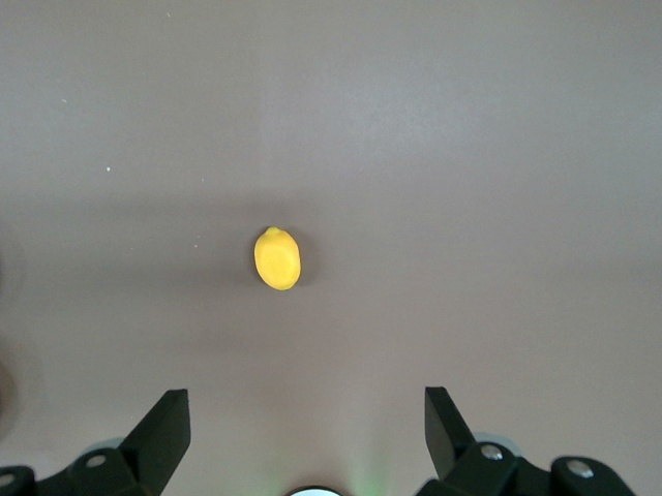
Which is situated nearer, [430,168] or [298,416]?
[430,168]

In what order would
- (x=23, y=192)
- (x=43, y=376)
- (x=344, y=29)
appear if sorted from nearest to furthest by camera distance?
1. (x=344, y=29)
2. (x=23, y=192)
3. (x=43, y=376)

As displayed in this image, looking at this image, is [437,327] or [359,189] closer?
[359,189]

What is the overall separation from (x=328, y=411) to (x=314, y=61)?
1.755 ft

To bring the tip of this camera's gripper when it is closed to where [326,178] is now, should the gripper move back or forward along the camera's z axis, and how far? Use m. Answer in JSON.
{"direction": "forward", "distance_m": 0.405}

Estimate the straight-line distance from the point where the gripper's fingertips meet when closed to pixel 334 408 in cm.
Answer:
53.4

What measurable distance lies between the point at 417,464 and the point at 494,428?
0.483ft

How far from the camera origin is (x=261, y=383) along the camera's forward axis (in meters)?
0.643

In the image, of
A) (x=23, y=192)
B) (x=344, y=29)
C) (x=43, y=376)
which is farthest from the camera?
(x=43, y=376)

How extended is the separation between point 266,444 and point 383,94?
584 mm

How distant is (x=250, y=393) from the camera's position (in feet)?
2.121

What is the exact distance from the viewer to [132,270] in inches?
23.29

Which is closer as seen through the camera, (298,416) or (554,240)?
(554,240)

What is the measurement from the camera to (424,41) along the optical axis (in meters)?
0.530

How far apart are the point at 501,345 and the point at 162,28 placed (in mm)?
673

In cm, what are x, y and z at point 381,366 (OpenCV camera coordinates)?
(7.6, 18.8, 64.3)

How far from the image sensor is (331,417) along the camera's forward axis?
66.2 centimetres

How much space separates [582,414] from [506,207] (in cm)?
39.7

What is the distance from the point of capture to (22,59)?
0.519m

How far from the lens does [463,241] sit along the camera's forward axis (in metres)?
0.598

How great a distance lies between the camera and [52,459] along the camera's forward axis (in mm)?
663

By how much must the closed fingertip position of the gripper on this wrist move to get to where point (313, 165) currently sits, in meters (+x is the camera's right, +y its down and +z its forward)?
(-0.017, -0.178, 0.401)

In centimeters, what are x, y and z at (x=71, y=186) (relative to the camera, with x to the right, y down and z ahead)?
(-36.9, -8.9, 55.9)

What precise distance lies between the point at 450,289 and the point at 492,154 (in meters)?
0.209

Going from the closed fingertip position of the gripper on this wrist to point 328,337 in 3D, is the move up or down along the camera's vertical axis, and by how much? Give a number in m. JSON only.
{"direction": "down", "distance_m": 0.078}

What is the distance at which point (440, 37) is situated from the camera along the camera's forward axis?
529 millimetres

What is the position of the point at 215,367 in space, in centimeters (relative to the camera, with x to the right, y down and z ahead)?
(-18.7, 18.7, 63.3)
